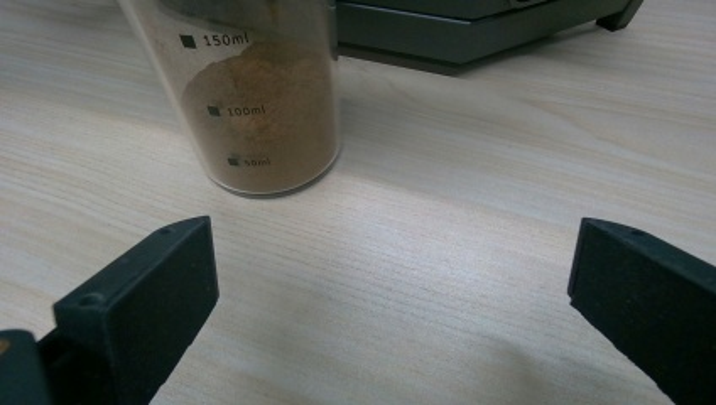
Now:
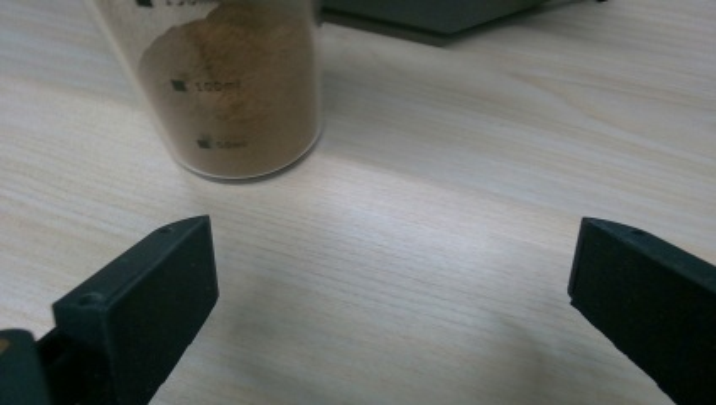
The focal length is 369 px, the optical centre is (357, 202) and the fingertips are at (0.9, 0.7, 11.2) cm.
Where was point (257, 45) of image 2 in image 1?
[282, 76]
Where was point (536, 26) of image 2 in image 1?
[547, 55]
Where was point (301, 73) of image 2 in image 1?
[319, 100]
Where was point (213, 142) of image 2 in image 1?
[241, 160]
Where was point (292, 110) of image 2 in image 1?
[309, 130]
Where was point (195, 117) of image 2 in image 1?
[226, 138]
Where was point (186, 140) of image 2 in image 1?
[218, 159]
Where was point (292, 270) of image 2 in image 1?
[307, 276]
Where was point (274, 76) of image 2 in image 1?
[295, 103]
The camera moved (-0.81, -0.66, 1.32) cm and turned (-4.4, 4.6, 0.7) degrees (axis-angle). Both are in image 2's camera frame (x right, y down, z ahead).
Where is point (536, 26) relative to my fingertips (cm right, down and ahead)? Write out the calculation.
Match in image 1: (547, 55)
Lens distortion: small
Without the rotation = (547, 55) rotated by (4.4, -4.6, -0.7) degrees = (515, 25)
Shift in x = 515 − 536 = -21 px
Pixels from centre = 515 − 357 = 158 px
Depth = (focal length × move right − pixels from centre × move ahead) ÷ shift = (369 × (-0.81) − 158 × 1.32) ÷ (-21) = (-298.89 − 208.56) ÷ (-21) = -507.45 ÷ (-21) = 24.2 cm
Right of the camera ≈ 11.9 cm
Down from the camera ≈ -11.7 cm
From the fingertips = (right, down, depth) − fingertips = (11.9, -11.7, 24.2) − (0.9, 0.7, 11.2) = (11.0, -12.4, 13.0) cm
Between the fingers? no
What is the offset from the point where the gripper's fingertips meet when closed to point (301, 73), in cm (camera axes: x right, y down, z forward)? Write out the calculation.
Match in image 1: (319, 100)
Lens distortion: small
Without the rotation = (319, 100) rotated by (4.4, -4.6, -0.7) degrees = (286, 68)
Shift in x = 286 − 301 = -15 px
Pixels from centre = 286 − 357 = -71 px
Depth = (focal length × move right − pixels from centre × move ahead) ÷ shift = (369 × (-0.81) − (-71) × 1.32) ÷ (-15) = (-298.89 − (-93.72)) ÷ (-15) = -205.17 ÷ (-15) = 13.7 cm
Right of the camera = (x − centre x) × depth ÷ focal length = (301 − 357) × 13.7 ÷ 369 = -2.1 cm
Down from the camera = (y − centre y) × depth ÷ focal length = (73 − 202) × 13.7 ÷ 369 = -4.8 cm
From the fingertips = (right, down, depth) − fingertips = (-2.1, -4.8, 13.7) − (0.9, 0.7, 11.2) = (-3.0, -5.5, 2.5) cm
Between the fingers? no
